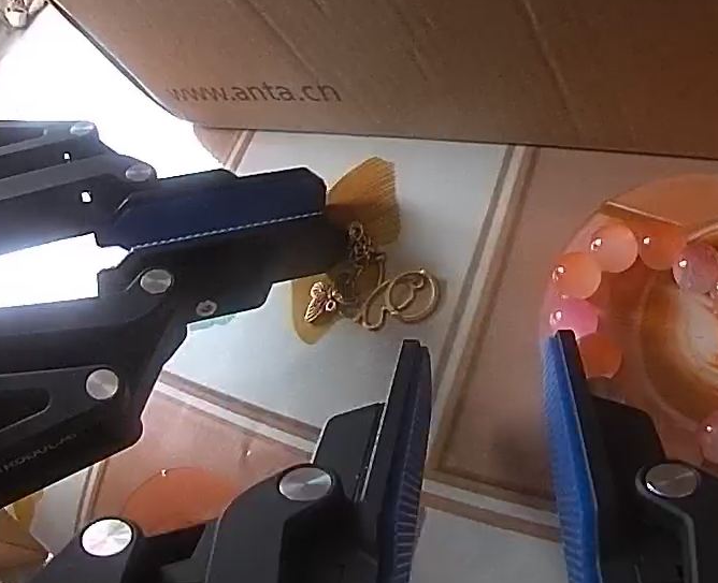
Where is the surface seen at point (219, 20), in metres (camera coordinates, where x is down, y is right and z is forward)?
(-0.066, -0.037, 0.155)

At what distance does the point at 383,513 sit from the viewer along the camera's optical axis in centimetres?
7.9

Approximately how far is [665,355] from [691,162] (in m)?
0.046

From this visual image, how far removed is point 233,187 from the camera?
0.539 ft

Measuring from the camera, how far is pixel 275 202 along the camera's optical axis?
0.165 meters

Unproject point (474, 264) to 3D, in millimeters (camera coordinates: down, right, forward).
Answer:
(-6, 26, 150)

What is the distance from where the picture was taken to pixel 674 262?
0.396 ft

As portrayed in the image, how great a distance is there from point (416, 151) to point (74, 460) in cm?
11.5

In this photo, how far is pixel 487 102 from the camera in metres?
0.144

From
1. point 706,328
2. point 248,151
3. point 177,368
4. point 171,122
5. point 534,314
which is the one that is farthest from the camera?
point 171,122

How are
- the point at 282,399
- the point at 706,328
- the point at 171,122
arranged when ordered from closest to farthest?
1. the point at 706,328
2. the point at 282,399
3. the point at 171,122

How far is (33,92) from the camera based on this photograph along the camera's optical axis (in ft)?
5.406

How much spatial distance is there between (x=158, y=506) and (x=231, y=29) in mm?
126

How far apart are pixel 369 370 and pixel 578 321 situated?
0.164ft

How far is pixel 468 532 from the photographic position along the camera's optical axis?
0.411 ft

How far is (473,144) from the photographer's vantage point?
165 mm

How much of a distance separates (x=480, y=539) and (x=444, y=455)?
20 millimetres

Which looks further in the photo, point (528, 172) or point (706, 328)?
point (528, 172)

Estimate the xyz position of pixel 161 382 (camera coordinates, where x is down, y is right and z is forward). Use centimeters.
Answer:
(2.7, -5.8, 18.6)

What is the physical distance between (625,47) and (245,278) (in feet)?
0.316

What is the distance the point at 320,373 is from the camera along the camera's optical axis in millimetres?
159

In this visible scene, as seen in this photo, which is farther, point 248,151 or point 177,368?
point 248,151

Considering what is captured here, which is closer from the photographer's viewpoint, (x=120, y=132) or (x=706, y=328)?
(x=706, y=328)
